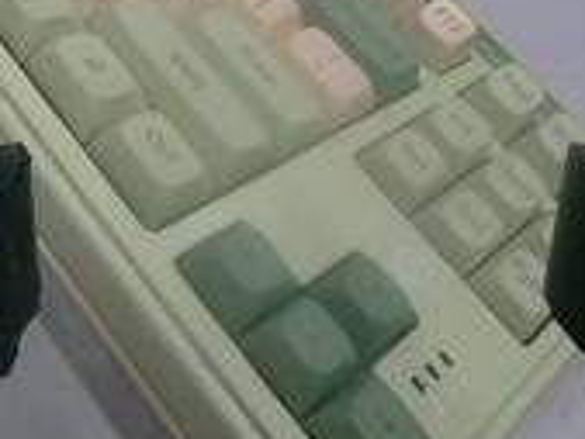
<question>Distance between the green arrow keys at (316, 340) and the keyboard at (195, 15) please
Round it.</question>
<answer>9 centimeters</answer>
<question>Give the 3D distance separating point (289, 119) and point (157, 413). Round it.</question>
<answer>7 centimeters</answer>
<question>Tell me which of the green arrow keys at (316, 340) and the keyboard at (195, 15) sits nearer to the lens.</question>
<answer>the green arrow keys</answer>
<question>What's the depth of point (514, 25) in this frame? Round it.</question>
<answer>32 centimeters</answer>
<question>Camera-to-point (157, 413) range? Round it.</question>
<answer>15 centimeters</answer>
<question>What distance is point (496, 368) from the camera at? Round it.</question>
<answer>17 centimeters</answer>
